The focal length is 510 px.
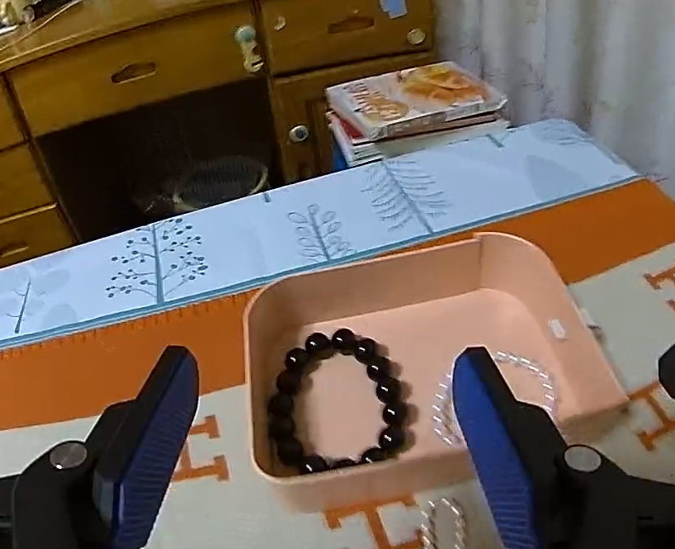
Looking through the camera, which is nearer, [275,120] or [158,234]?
[158,234]

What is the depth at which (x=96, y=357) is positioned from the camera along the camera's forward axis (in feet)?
1.05

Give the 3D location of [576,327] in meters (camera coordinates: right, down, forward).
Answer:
(0.127, 0.030, 0.250)

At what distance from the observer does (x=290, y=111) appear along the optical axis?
95.6cm

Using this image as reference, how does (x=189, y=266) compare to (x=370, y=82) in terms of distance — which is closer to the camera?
(x=189, y=266)

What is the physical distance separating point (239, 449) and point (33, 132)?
867mm

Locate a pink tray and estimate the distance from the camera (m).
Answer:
(520, 260), 0.297 m

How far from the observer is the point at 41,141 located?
0.88 meters

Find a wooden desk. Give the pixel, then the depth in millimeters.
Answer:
(156, 65), 827 millimeters

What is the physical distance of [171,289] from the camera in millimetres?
365

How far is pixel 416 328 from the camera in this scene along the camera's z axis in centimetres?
31.4

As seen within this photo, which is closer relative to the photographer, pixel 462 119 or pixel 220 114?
pixel 462 119

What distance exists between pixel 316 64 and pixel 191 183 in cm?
48.6

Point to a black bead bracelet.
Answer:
(335, 403)

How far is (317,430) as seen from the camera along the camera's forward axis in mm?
269

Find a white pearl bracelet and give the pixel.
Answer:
(529, 371)

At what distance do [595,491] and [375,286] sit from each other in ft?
0.80

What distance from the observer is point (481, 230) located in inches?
14.77

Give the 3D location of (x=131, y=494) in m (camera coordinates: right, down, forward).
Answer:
(-0.032, 0.035, 0.071)

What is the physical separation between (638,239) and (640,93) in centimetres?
27.1

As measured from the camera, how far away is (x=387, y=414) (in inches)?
10.36
